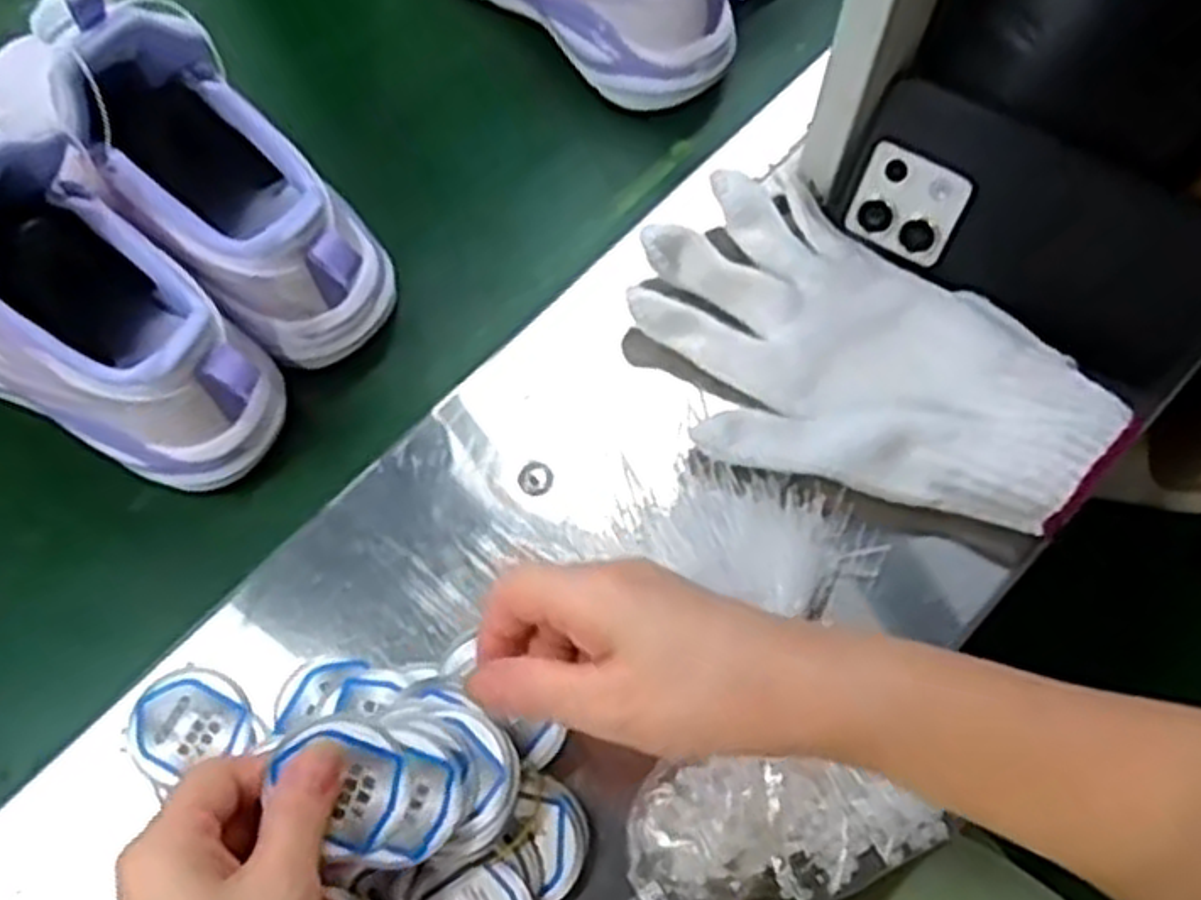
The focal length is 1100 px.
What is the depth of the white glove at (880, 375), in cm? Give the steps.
Edge pixels: (642, 233), (1069, 503)
Actual span ≈ 21.7 cm
Span in the image = sqrt((1069 - 642)^2 + (503 - 233)^2) = 505 px
Distance = focal length * actual span / span in the image = 1100 * 21.7 / 505 = 47.3 cm
